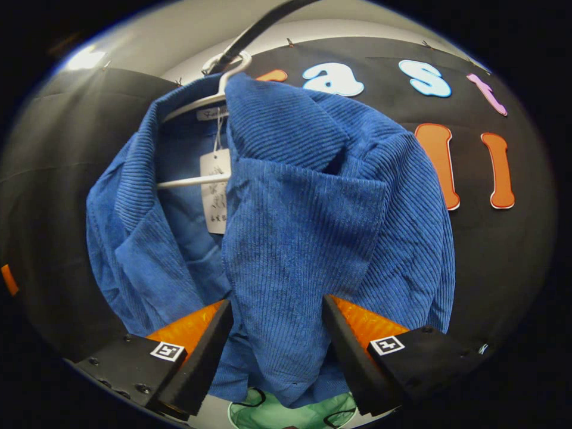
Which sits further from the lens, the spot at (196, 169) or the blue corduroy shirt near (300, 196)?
the spot at (196, 169)
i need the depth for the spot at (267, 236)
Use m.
around 0.117 m
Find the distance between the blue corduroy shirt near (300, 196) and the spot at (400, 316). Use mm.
around 148 mm
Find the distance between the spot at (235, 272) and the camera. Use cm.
around 11.9 cm
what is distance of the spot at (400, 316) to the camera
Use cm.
around 12.2 cm
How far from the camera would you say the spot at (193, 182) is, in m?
around 0.162 m
